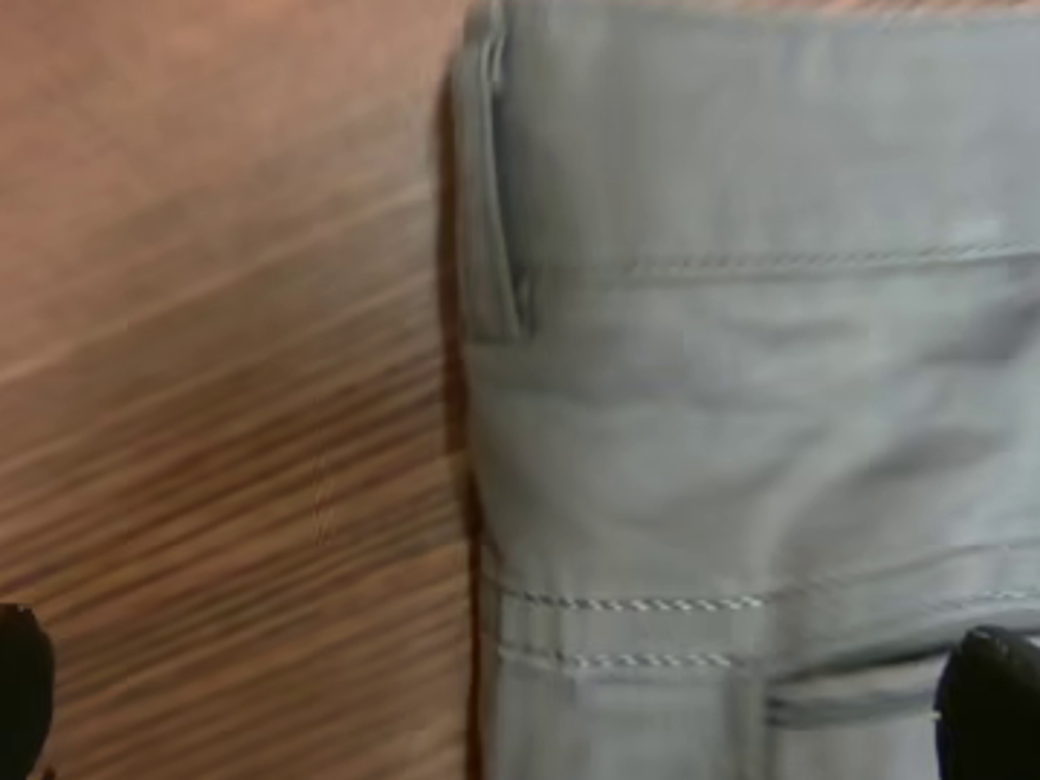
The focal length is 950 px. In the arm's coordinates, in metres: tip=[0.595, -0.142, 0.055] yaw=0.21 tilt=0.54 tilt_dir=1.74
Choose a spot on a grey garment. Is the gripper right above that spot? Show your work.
Grey garment: pixel (945, 282)
Where the gripper would land: (486, 561)
Error right in the image ≈ 0.077 m
Error up in the image ≈ 0.047 m
Image right, in the arm's axes = (cos(yaw), sin(yaw)) = (cos(0.21), sin(0.21)) = (0.978, 0.208)
Image up, in the arm's axes = (-sin(yaw), cos(yaw)) = (-0.208, 0.978)
Move = error right × image right + error up × image up = 0.077 × (0.978, 0.208) + 0.047 × (-0.208, 0.978) = (0.066, 0.062) m
Goal = tip + move = (0.595, -0.142) + (0.066, 0.062) = (0.661, -0.080) m
Distance to move = √(0.066² + 0.062²) = 0.091 m
Lined up (within 0.02 m)? 0.091 ≥ 0.02, so no
